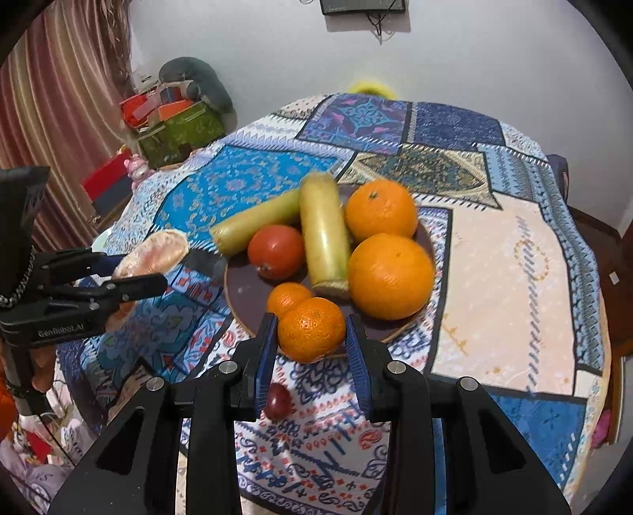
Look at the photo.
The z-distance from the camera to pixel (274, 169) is 38.1cm.
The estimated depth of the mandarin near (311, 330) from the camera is 10.7cm.
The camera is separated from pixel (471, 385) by 6.1cm.
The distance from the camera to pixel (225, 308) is 22.2cm.
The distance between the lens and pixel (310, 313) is 11.1cm.
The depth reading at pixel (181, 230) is 30.7cm.
